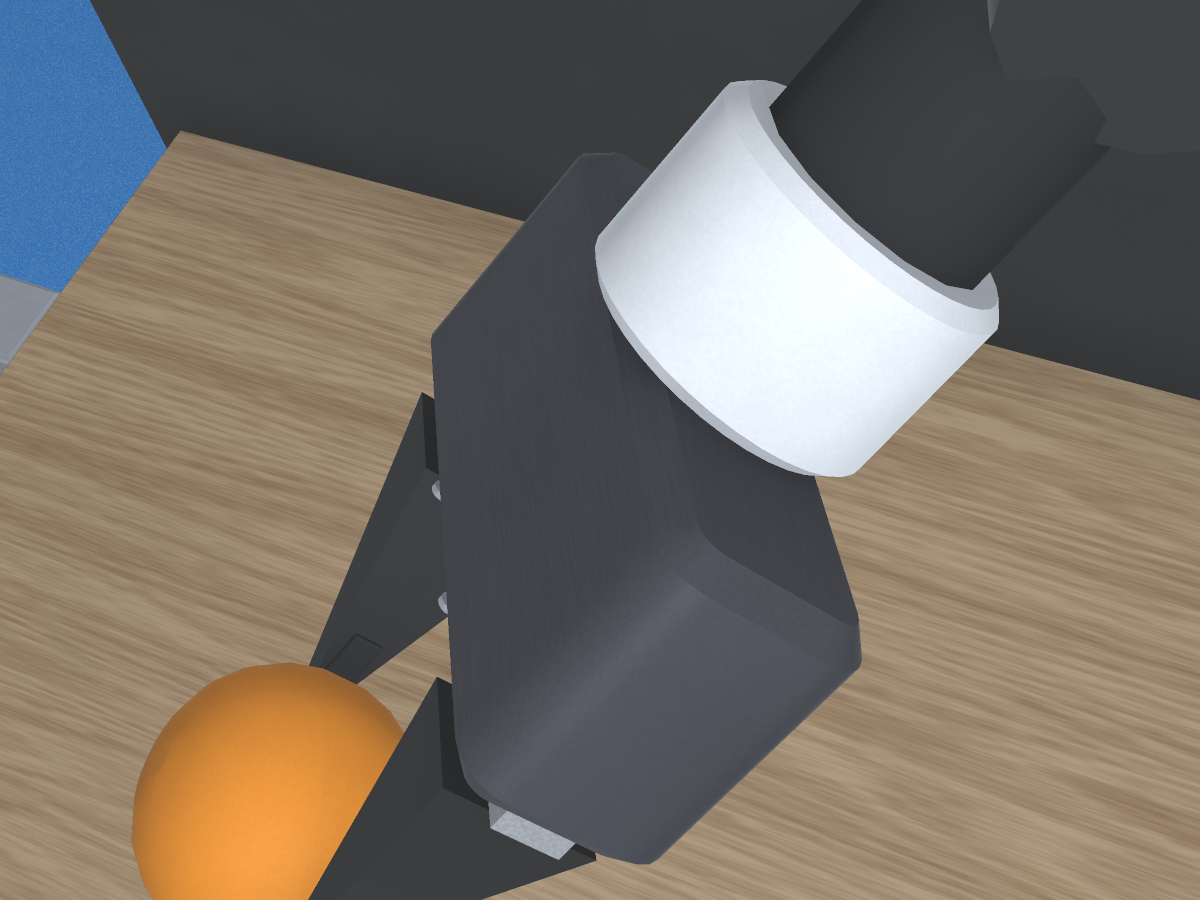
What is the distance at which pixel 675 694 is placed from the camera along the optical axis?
31.2cm

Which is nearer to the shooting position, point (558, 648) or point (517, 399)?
point (558, 648)

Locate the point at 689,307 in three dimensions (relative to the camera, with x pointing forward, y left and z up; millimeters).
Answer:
(328, -14, 23)

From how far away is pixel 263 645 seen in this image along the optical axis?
0.589m

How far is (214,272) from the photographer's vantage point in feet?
2.218

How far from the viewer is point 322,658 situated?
0.433 metres

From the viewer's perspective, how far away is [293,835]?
1.262 feet

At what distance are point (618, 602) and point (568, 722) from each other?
22mm

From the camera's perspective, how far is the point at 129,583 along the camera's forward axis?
61.0 centimetres

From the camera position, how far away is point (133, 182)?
201.4 cm

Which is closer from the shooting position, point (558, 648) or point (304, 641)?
point (558, 648)

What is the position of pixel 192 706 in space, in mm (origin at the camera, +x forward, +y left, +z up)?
(405, 81, -51)

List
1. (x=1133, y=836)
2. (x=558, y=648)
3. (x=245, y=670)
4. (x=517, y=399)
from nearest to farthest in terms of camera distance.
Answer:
(x=558, y=648) < (x=517, y=399) < (x=245, y=670) < (x=1133, y=836)

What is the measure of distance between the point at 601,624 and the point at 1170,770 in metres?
0.262

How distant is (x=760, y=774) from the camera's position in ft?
1.766

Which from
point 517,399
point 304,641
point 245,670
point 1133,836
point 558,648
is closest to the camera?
point 558,648

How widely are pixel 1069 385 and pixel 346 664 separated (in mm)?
255

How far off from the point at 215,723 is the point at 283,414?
251 millimetres

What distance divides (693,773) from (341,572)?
292mm

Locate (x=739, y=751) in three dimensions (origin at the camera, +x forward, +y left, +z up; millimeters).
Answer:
(320, -22, -48)

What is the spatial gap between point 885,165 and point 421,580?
15.0cm

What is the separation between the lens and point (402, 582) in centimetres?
42.2

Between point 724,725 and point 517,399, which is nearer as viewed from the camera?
point 724,725
